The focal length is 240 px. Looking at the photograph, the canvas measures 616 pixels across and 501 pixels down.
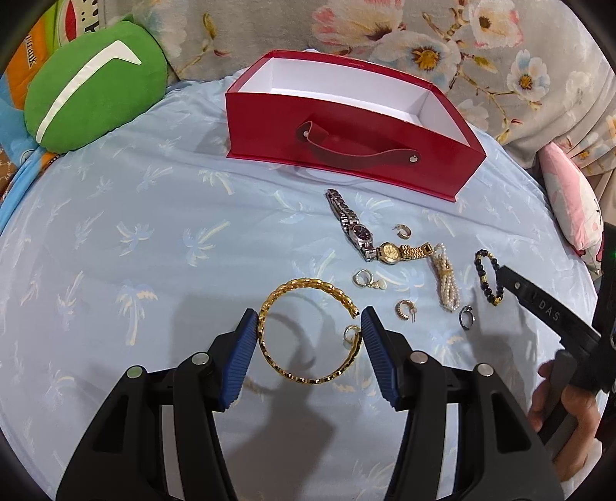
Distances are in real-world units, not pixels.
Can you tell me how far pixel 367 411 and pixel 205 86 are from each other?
55.2 centimetres

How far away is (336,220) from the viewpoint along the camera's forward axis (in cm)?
23.2

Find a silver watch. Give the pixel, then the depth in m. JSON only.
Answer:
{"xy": [352, 226], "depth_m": 0.224}

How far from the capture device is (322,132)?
230mm

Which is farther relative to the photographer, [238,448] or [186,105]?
[186,105]

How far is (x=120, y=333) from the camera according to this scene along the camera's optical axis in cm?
13.3

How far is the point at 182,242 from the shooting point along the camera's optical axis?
0.191 meters

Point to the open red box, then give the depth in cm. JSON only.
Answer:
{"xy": [347, 143], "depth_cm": 24.8}

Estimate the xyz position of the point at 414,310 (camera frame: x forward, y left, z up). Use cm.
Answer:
(18.3, -9.1, -5.1)

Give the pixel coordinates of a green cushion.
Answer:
[92,85]

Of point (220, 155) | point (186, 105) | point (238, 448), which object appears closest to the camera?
point (238, 448)

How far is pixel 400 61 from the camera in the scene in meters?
0.376

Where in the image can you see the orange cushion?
[29, 58]

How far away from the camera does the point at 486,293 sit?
208 mm

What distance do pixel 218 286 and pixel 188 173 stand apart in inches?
6.15

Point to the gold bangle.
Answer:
(308, 332)

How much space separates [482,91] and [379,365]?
0.677 meters

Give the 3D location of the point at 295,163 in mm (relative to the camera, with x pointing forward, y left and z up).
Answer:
(280, 16, 107)

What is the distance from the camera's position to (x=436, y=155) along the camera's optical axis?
24.0 cm

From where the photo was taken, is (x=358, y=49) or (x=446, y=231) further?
(x=358, y=49)

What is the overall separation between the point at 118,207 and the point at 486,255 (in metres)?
0.449

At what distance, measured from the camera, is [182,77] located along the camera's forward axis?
39.3 centimetres
